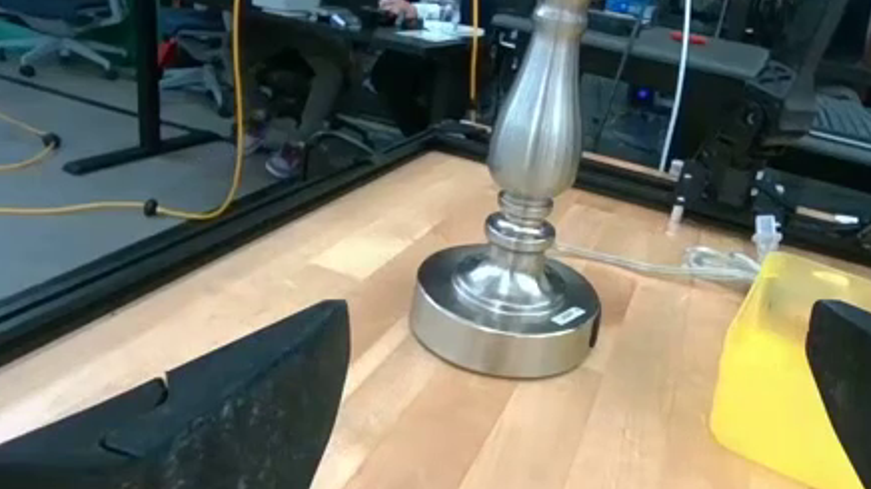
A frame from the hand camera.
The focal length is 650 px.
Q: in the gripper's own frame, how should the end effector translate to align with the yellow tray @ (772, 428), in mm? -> Right 127 mm; down 179 mm
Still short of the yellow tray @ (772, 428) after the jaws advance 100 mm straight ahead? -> Yes
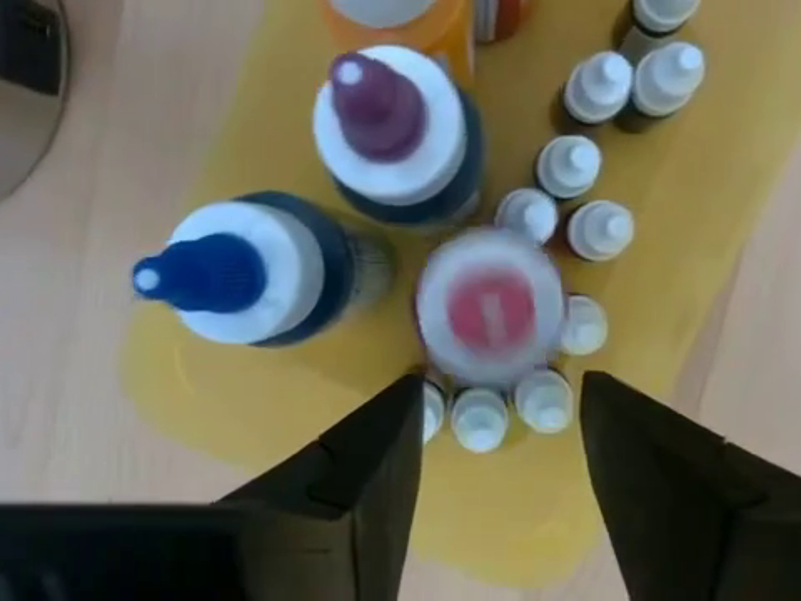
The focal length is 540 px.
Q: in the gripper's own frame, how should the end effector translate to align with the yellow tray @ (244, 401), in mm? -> Left 94 mm; down 52 mm
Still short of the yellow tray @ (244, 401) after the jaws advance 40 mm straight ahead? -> Yes
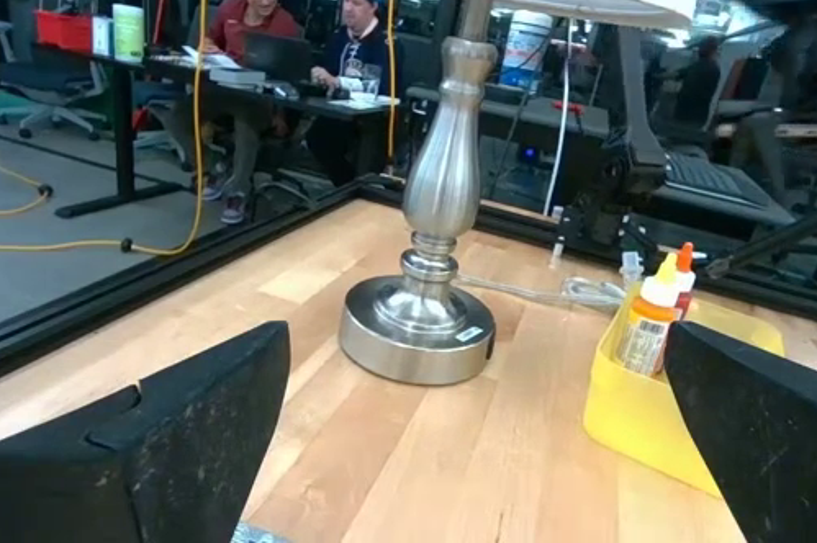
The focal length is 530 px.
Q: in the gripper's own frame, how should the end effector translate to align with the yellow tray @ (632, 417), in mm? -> Right 124 mm; down 174 mm
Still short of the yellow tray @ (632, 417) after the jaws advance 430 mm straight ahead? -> No
